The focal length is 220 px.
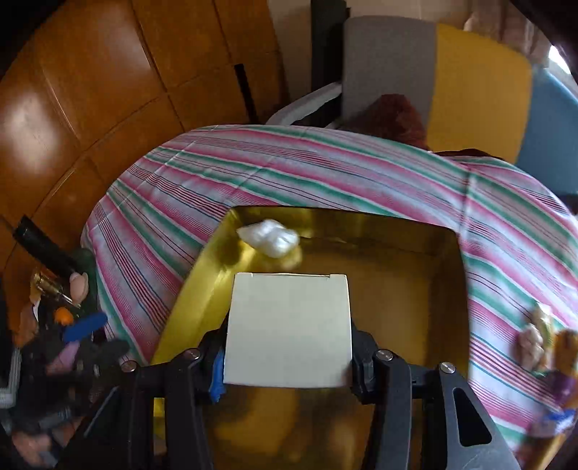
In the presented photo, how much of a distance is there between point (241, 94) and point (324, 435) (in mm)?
1254

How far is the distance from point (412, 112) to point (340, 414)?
0.855 m

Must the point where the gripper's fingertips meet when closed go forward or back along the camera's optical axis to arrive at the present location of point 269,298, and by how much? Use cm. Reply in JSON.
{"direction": "back", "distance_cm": 3.6}

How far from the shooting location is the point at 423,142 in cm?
56.8

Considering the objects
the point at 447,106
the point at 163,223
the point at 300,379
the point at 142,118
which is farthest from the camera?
the point at 142,118

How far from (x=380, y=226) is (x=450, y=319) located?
0.409 ft

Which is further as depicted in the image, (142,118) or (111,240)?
(142,118)

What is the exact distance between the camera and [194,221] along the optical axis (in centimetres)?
34.8

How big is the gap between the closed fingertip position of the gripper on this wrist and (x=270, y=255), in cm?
13.1

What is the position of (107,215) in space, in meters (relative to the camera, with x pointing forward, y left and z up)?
(0.448, 0.485, 0.100)

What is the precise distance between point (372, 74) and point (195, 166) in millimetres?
739

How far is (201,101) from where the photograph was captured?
756 mm

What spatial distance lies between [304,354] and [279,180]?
0.321m

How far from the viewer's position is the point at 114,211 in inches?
17.63

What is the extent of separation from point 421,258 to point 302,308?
20.4 centimetres

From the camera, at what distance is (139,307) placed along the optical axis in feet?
0.878

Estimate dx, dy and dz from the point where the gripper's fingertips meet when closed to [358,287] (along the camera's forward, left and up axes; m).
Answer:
(0.100, -0.076, -0.001)

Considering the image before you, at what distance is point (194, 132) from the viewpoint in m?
0.613

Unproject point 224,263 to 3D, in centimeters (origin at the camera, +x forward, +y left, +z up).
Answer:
(26.8, 7.8, -1.4)

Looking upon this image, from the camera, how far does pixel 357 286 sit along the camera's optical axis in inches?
9.05

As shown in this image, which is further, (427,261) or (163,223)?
(163,223)

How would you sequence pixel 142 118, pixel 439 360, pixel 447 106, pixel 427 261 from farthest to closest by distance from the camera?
1. pixel 142 118
2. pixel 447 106
3. pixel 427 261
4. pixel 439 360

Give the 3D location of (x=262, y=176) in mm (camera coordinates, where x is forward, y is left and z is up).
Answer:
(374, 44, 133)

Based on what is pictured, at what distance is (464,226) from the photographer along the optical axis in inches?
9.59

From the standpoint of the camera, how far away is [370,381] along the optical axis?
6.7 cm

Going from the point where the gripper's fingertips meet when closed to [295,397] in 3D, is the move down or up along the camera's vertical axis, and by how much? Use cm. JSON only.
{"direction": "down", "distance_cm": 10.1}

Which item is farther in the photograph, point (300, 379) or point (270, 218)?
point (270, 218)
